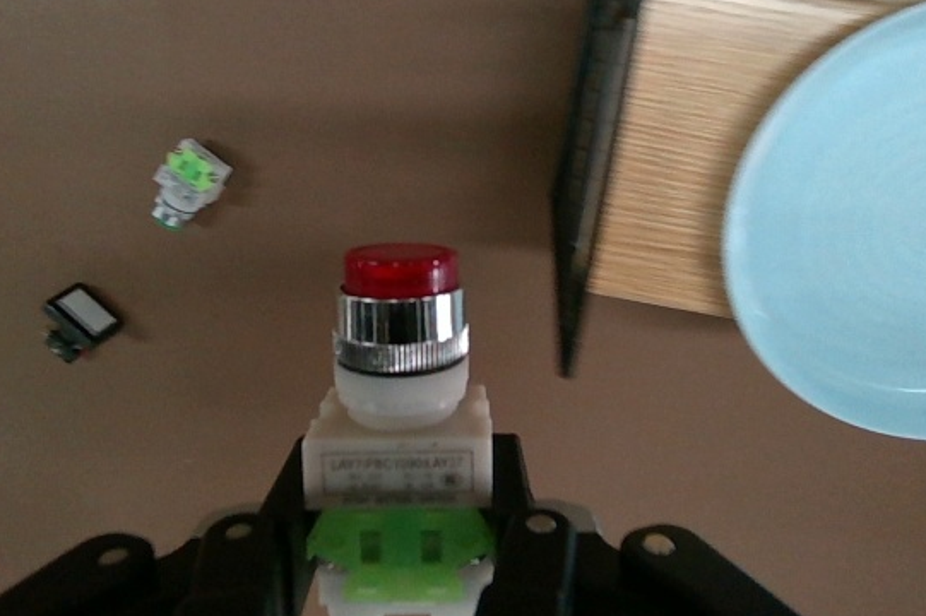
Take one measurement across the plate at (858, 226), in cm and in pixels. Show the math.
Real size ~ 16.3 cm
Edges: (857, 33), (857, 425)
Apparent size = 425 - 33 = 392 px
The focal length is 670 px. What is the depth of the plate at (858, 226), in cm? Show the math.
Distance from the camera = focal length * real size / apparent size = 670 * 16.3 / 392 = 27.9 cm
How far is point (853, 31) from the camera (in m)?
0.26
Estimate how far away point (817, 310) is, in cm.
28.6
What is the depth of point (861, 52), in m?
0.25
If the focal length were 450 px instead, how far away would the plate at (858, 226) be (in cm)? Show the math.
Distance from the camera = focal length * real size / apparent size = 450 * 16.3 / 392 = 18.7 cm
